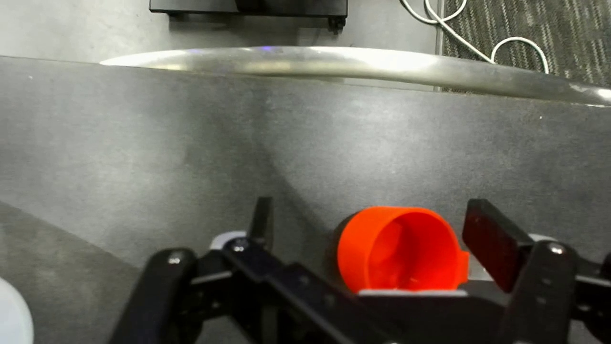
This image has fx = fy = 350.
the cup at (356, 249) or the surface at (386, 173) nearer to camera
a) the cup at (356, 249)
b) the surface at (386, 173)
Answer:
a
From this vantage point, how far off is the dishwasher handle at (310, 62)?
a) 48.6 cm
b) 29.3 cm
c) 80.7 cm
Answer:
b
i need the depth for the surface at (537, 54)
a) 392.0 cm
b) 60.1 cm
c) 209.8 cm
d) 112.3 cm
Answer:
d
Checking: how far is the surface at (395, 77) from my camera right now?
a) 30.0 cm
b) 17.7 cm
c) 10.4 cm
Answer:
a
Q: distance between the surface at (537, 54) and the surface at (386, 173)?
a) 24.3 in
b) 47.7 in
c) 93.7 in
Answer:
b
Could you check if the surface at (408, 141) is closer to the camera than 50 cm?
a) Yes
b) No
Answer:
a
